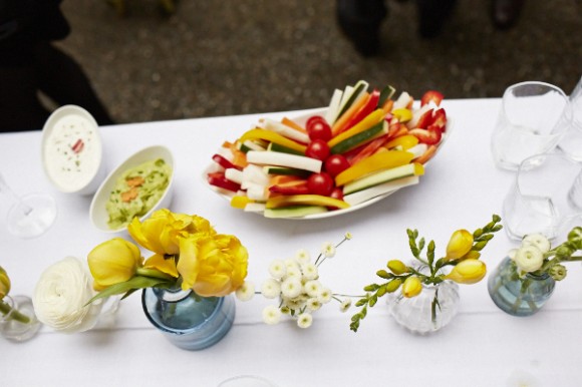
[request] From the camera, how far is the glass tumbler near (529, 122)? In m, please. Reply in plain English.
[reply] From the lens, the glass tumbler near (529, 122) is about 1.105 m away.
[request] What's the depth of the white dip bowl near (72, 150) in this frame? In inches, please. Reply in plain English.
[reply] Seen from the camera, the white dip bowl near (72, 150) lies at a depth of 45.6 in.
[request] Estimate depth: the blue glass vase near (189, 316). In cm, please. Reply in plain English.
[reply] Seen from the camera, the blue glass vase near (189, 316) lies at a depth of 95.1 cm.
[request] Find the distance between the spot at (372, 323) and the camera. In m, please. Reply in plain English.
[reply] Relative to the camera, the spot at (372, 323) sits at a depth of 0.999 m.
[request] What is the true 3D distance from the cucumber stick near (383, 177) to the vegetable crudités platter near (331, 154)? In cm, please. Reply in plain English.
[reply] The estimated distance from the vegetable crudités platter near (331, 154) to the cucumber stick near (383, 177) is 8.7 cm.
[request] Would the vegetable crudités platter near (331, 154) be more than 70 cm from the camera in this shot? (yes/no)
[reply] yes
